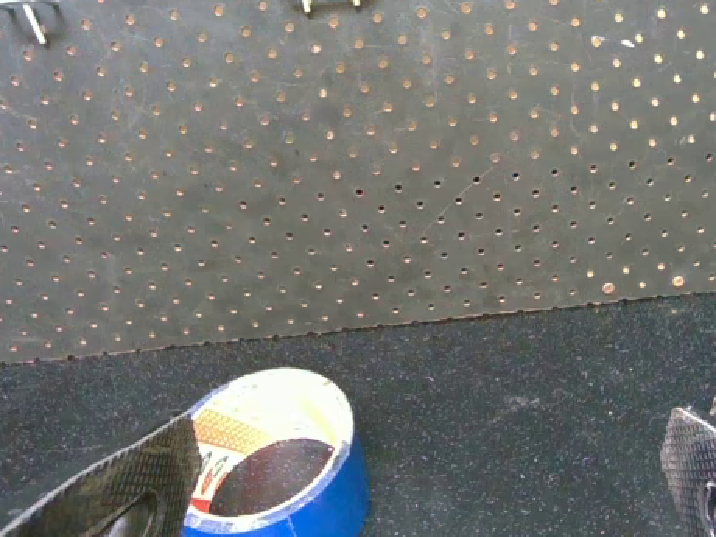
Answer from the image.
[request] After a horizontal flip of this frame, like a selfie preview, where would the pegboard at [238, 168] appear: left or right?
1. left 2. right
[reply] 2. right
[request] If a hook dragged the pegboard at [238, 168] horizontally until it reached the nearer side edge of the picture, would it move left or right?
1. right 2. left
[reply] 2. left
